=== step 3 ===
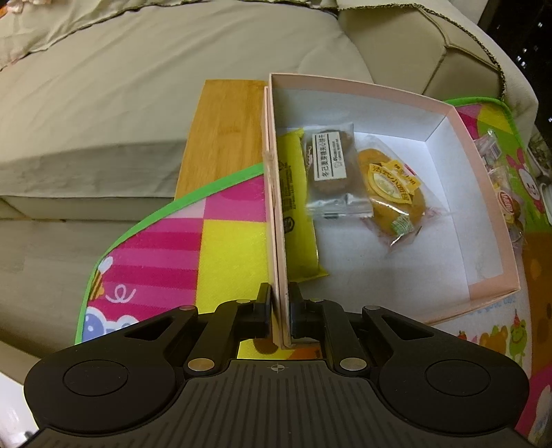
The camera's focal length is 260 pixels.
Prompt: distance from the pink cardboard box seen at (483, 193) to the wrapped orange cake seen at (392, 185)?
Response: About 9.5 cm.

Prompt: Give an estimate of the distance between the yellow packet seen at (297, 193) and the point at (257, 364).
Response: About 15.8 cm.

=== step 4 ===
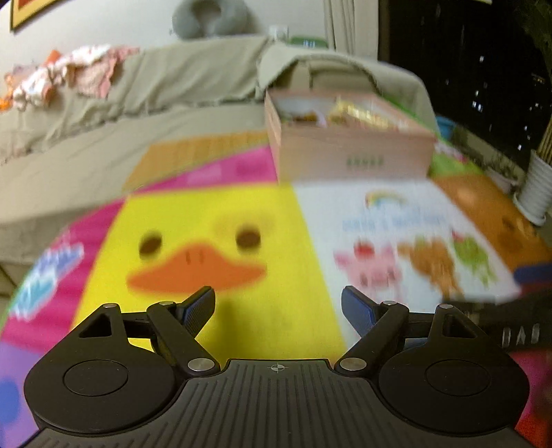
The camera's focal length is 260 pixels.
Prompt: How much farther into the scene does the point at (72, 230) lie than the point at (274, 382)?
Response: About 18.1 cm.

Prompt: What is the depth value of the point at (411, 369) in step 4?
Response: About 5.5 cm.

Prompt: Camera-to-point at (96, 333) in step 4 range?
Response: About 7.4 cm.

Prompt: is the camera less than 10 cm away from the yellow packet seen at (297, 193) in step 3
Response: No.

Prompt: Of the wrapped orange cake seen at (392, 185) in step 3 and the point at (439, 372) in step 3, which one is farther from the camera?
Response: The wrapped orange cake seen at (392, 185) in step 3.

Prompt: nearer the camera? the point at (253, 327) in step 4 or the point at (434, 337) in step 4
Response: The point at (434, 337) in step 4.

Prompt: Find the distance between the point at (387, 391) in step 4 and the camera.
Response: About 4.9 cm.

